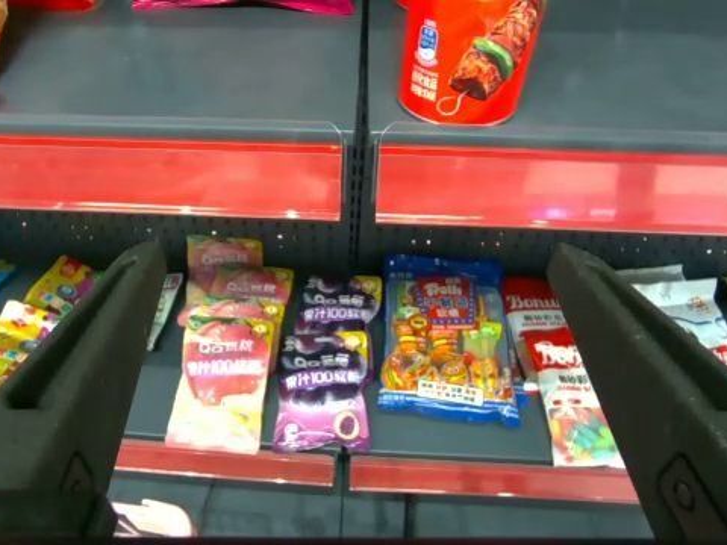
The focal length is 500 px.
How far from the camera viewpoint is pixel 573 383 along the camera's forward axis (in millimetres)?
592

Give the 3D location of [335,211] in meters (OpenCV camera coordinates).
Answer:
(-0.015, -0.032, 0.259)

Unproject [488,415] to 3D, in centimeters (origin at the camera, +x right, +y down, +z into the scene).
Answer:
(14.1, 16.4, 57.0)

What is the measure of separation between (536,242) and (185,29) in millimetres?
528

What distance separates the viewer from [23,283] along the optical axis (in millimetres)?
684

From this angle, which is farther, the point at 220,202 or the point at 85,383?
the point at 220,202

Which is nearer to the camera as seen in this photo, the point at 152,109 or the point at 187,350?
the point at 152,109

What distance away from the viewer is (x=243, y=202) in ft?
0.845

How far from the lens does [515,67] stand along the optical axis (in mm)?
244

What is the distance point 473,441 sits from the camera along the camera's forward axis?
568 mm

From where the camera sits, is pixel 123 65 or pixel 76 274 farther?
pixel 76 274

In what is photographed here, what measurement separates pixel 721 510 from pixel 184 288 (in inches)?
27.10

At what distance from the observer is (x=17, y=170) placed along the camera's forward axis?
10.10 inches

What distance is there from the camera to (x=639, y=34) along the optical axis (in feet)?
1.142

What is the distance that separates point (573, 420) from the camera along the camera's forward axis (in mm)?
578

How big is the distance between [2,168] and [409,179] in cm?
22.3

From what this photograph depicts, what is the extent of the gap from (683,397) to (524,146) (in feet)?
0.609

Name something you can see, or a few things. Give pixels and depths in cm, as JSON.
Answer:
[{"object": "candy bags", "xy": [237, 364], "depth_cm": 58.0}]
